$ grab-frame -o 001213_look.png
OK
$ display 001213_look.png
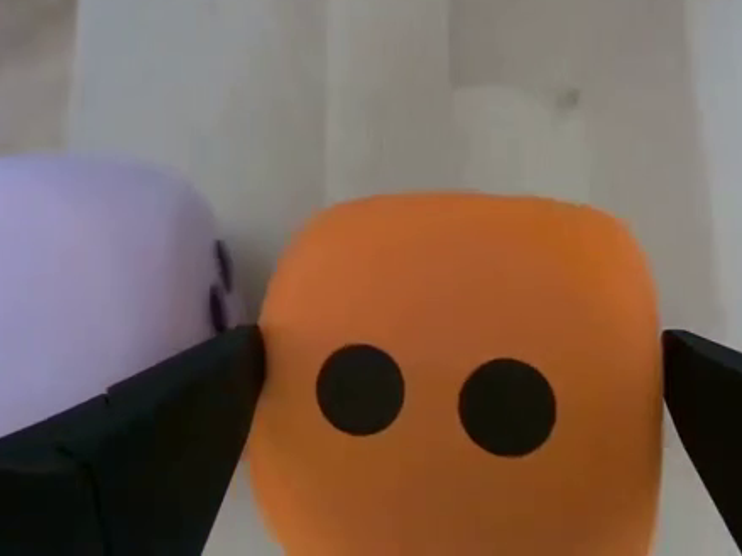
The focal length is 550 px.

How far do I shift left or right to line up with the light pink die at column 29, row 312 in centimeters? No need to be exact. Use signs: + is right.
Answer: -8
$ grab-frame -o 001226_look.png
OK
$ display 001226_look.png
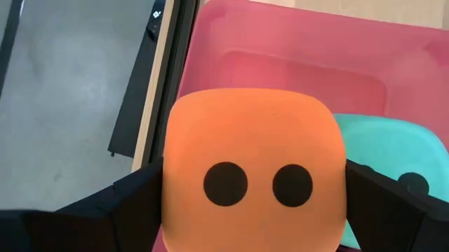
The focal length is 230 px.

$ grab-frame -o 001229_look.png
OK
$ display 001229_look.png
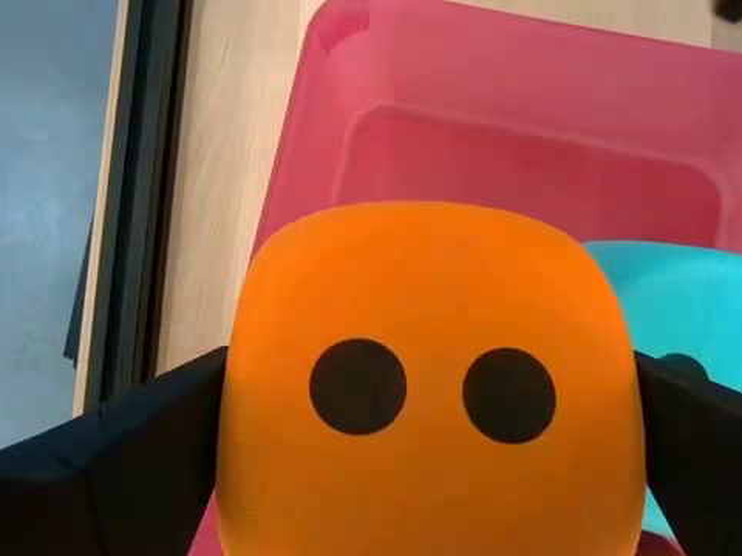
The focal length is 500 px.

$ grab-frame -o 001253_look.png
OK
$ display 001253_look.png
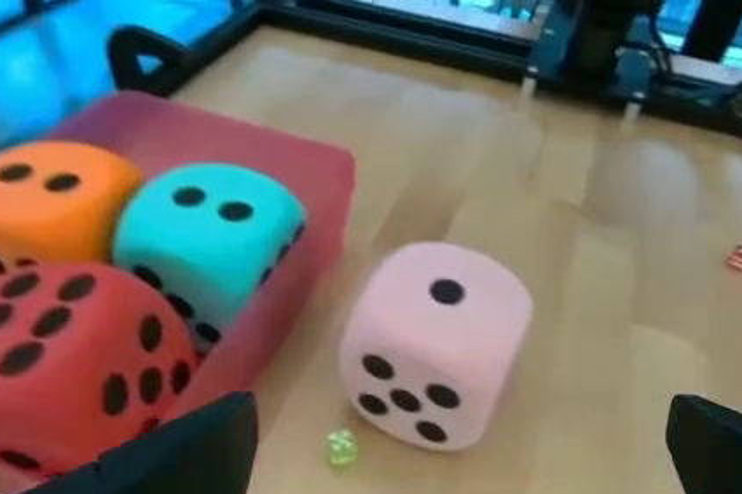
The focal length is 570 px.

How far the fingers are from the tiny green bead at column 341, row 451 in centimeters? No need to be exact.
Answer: 19
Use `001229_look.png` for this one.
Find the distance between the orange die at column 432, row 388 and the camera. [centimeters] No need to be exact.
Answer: 9
